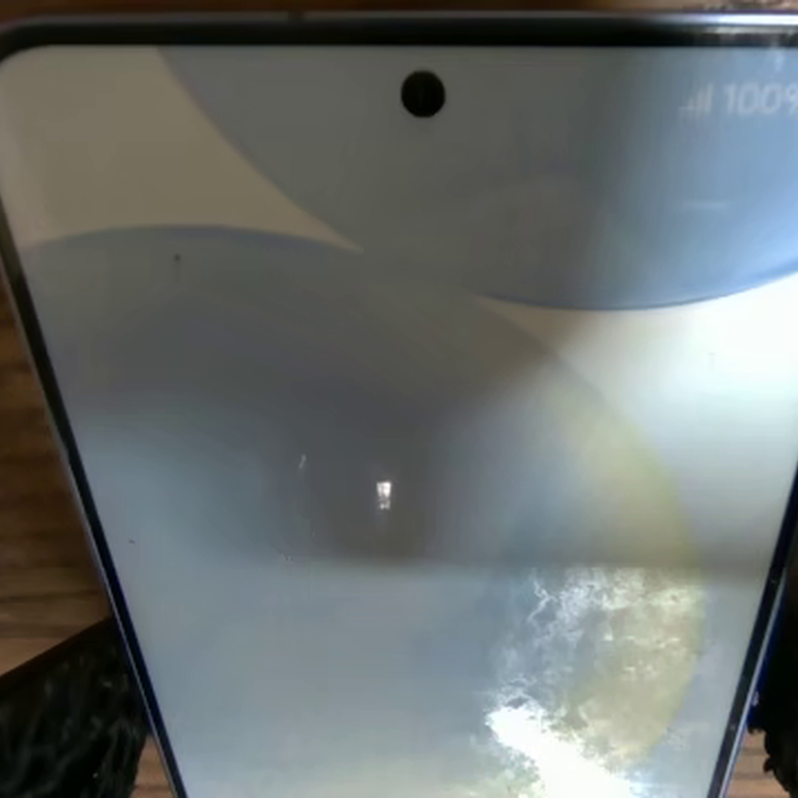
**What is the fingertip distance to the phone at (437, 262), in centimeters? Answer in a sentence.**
Measured from the fingertips, the phone at (437, 262) is 5.6 centimeters away.

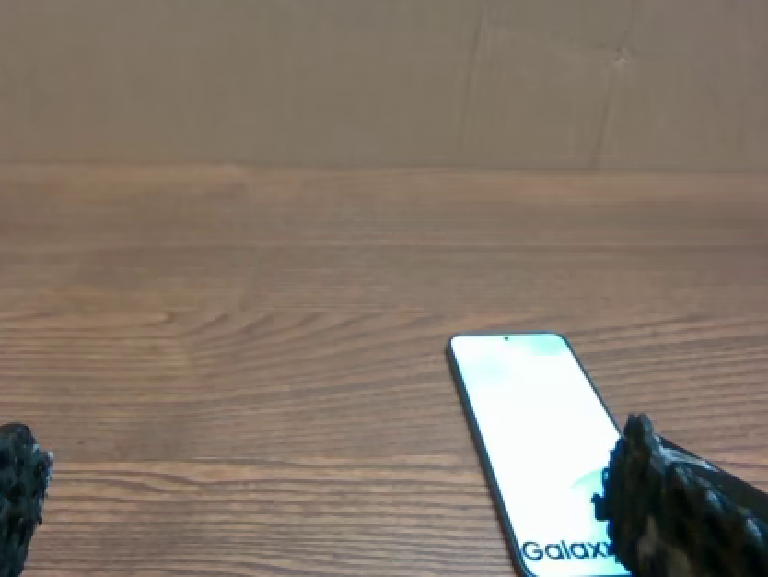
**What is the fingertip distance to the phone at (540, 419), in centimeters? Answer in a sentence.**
Measured from the fingertips, the phone at (540, 419) is 25.2 centimeters away.

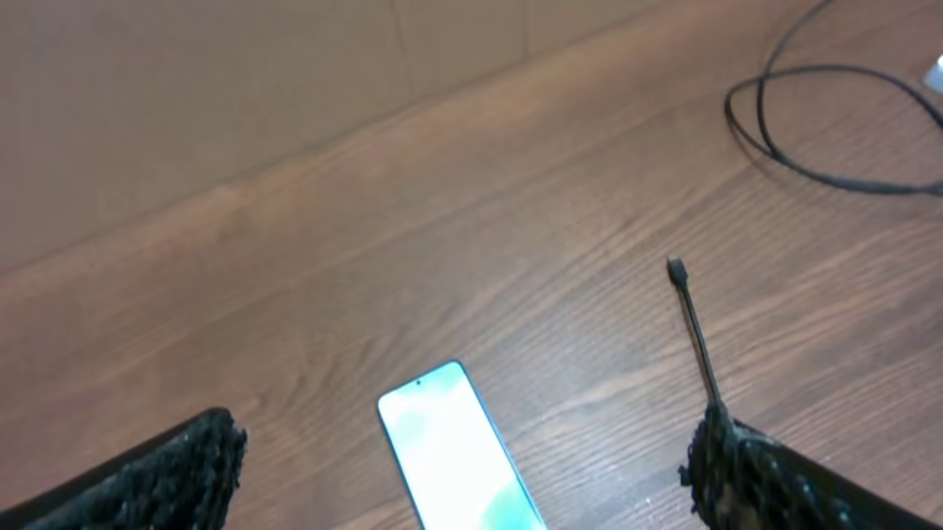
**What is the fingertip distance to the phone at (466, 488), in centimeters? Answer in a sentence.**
Measured from the fingertips, the phone at (466, 488) is 27.2 centimeters away.

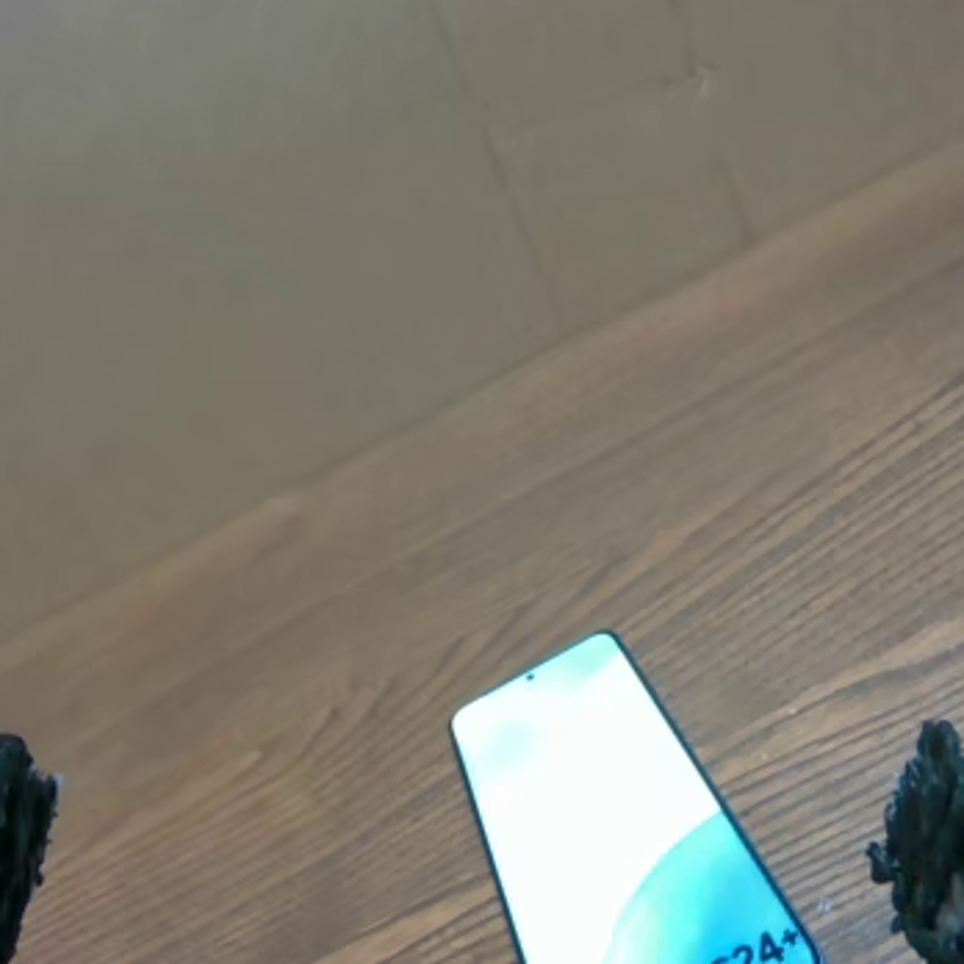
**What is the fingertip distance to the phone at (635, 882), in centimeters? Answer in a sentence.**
Measured from the fingertips, the phone at (635, 882) is 19.5 centimeters away.

